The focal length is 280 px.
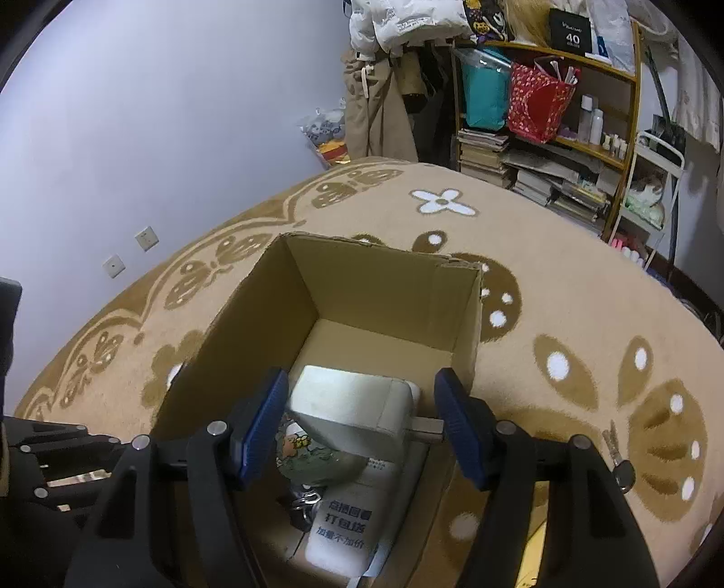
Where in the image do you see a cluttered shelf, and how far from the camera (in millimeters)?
(566,135), 628 millimeters

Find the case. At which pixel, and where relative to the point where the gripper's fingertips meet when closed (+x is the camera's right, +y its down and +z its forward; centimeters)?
[312, 457], offset (-2.7, 4.9, 0.5)

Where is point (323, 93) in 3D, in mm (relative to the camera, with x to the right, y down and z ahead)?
(-168, -967, 1038)

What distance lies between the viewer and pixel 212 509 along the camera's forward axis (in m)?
0.042

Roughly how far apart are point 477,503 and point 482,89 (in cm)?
105.9

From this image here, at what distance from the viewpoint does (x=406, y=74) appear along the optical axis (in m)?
0.820

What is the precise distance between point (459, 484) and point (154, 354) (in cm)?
36.0

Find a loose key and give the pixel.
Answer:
(618,457)

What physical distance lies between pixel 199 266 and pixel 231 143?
2.864 ft

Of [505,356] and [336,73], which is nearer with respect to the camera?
[505,356]

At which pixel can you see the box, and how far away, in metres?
(385, 289), 0.202 metres

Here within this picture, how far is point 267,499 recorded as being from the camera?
0.552 feet

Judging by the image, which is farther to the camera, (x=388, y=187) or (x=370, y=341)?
(x=388, y=187)

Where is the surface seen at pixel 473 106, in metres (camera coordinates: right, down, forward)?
(0.402, -0.690, 0.754)

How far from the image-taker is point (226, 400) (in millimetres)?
167

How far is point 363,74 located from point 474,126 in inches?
18.40

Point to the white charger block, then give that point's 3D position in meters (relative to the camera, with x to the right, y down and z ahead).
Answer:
(353, 407), at (-0.002, 0.038, 0.093)

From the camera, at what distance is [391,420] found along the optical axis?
8.9 cm

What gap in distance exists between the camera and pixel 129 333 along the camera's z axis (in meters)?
0.318

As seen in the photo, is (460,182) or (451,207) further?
(460,182)

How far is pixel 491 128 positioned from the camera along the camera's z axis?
794 mm

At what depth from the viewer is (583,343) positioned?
0.208 m
